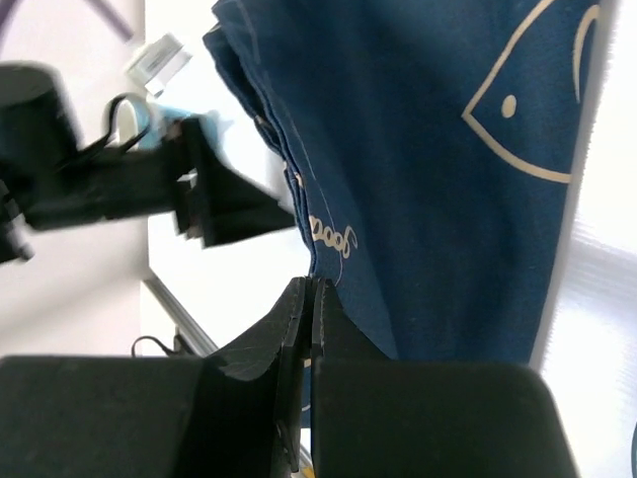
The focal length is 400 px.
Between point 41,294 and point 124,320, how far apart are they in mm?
171

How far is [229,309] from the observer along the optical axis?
0.55m

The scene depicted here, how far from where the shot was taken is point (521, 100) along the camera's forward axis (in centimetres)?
20.6

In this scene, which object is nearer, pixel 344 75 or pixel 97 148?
pixel 344 75

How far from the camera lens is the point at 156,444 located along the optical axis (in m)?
0.03

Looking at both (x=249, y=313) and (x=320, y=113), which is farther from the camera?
(x=249, y=313)

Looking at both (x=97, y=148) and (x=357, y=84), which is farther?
(x=97, y=148)

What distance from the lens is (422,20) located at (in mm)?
229

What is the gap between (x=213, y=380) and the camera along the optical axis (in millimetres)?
38

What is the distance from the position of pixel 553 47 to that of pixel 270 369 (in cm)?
21.3

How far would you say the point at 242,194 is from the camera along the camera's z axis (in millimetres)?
327

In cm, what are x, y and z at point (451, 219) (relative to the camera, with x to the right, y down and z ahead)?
(8.1, -1.2, 24.0)

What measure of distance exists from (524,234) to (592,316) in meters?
0.06

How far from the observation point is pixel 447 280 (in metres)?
0.24

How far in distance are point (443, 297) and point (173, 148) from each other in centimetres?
23.0

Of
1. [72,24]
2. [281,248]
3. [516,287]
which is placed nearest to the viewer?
[516,287]

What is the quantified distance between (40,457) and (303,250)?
0.37 m

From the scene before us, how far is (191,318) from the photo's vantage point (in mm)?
674

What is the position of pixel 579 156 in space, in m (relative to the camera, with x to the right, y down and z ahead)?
(0.137, -0.043, 0.202)

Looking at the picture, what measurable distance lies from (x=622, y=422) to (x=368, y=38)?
0.848ft

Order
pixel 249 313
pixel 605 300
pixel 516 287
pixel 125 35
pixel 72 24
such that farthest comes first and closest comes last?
pixel 125 35 → pixel 72 24 → pixel 249 313 → pixel 516 287 → pixel 605 300

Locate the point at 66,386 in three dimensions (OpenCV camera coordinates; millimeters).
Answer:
(-21, 12, 33)

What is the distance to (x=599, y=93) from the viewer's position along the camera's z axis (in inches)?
7.58
